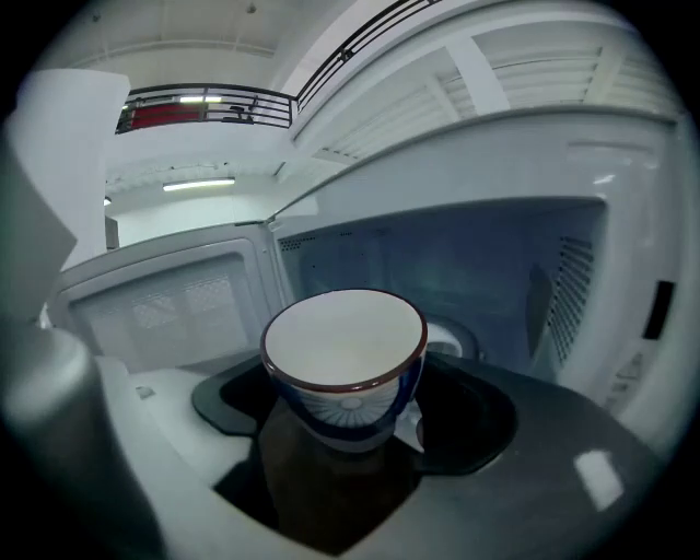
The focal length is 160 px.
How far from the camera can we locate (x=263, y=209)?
3.023 m

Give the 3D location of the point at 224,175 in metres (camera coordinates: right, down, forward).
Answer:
(-2.326, -1.848, 2.352)

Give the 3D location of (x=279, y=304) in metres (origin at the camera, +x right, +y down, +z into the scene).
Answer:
(-0.099, 0.041, 0.218)

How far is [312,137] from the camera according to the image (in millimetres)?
1719

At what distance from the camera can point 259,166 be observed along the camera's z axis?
2533mm

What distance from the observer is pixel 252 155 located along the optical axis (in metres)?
1.903

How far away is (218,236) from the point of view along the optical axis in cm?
16.2

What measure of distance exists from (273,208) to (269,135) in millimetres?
1555

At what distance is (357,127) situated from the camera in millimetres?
1846

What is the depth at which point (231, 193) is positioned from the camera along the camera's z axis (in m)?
2.571

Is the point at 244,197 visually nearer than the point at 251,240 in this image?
No

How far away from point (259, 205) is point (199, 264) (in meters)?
3.560

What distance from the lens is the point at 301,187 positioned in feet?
11.596

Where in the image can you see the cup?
(345, 366)

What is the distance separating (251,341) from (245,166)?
345.7 centimetres

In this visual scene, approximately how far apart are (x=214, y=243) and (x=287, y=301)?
0.120 meters
